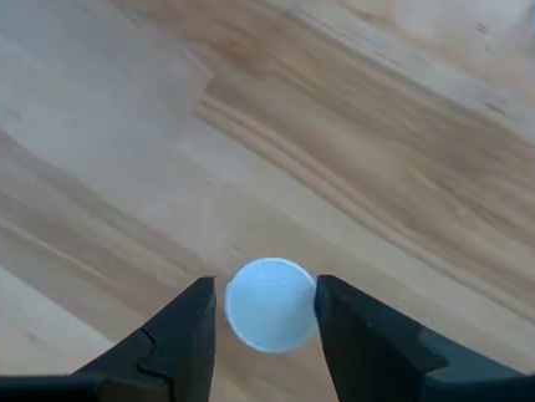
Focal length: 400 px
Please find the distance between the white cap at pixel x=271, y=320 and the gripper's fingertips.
0.4 in
